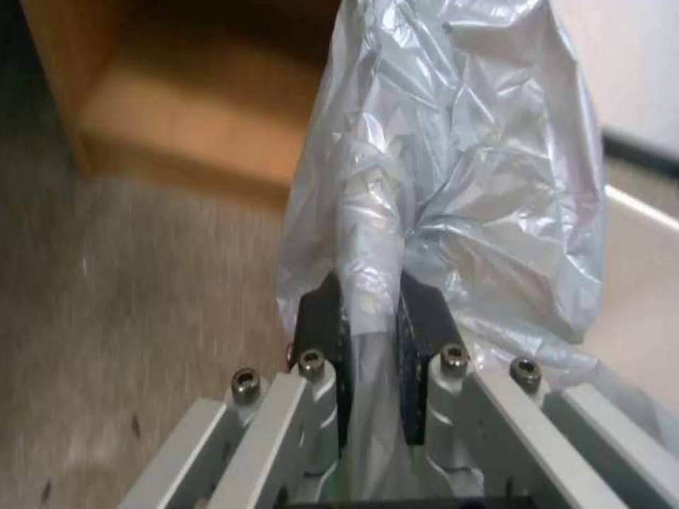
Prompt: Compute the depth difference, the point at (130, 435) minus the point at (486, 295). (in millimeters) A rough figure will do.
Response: 155 millimeters behind.

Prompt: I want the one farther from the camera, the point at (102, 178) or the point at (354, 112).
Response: It's the point at (102, 178).

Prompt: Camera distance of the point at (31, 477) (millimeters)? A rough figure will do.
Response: About 279 millimeters from the camera.

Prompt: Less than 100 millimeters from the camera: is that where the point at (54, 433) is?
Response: No.

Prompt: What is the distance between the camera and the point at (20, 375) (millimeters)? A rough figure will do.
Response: It's roughly 306 millimeters from the lens.

